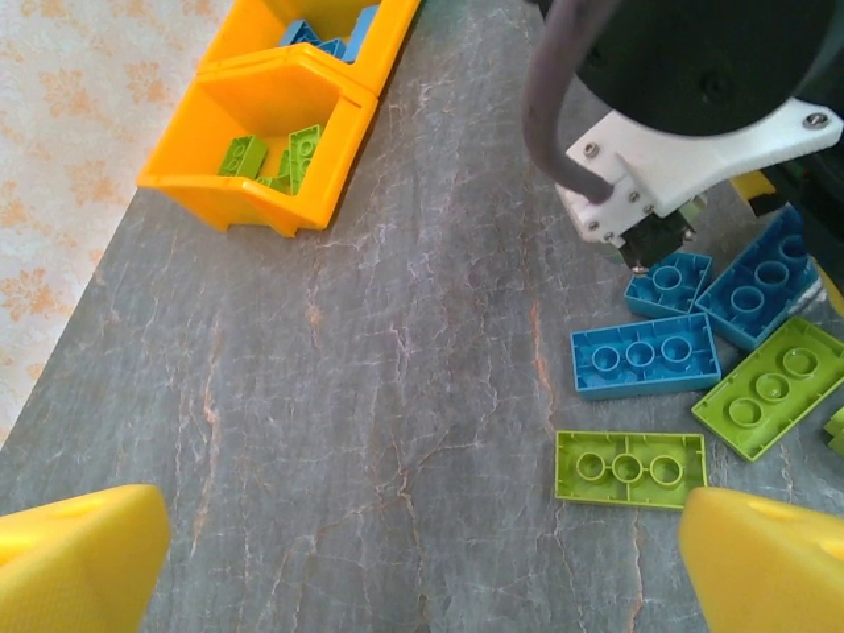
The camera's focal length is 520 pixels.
[request] If you had to point to where the blue lego @ 663,355 is, would you point right or left of centre?
[reply] Right.
[request] If you covered the left half of this photo with your hand, would most of the blue lego @ 663,355 still be visible?
[reply] Yes.
[request] If the lime green lego @ 795,368 were pushed directly away from the centre of the photo, which way would it move in the image, right or left?
[reply] Right.
